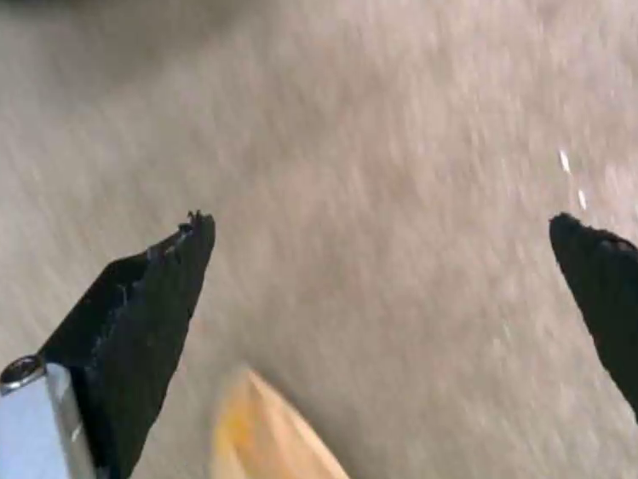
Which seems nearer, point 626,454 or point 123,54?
point 626,454

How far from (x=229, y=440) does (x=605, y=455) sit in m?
0.267

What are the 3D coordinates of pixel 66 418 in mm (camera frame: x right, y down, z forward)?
(-41, 22, 71)

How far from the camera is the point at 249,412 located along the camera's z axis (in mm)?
260

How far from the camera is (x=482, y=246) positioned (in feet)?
1.095

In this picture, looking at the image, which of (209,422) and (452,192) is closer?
(209,422)

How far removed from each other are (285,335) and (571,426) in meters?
0.218

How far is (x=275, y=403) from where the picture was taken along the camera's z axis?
10.53 inches

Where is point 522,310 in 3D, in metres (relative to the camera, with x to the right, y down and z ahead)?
(0.162, 0.043, 0.319)

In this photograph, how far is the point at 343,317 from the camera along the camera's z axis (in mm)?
309

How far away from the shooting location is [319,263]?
1.051 feet

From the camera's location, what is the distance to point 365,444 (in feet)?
0.930

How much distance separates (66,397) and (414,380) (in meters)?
0.259

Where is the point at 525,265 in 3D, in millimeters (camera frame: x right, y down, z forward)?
(171, 16, 331)

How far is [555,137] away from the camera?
0.372m

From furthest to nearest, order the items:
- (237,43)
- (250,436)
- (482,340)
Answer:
1. (237,43)
2. (482,340)
3. (250,436)

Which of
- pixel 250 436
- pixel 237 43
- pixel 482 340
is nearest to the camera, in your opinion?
pixel 250 436

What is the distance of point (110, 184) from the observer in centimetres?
32.9

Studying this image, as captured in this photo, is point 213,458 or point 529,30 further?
point 529,30

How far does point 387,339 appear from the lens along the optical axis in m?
0.306

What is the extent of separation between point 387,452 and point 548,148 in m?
0.253

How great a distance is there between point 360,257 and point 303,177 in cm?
6.8

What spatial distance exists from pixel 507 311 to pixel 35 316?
1.120ft
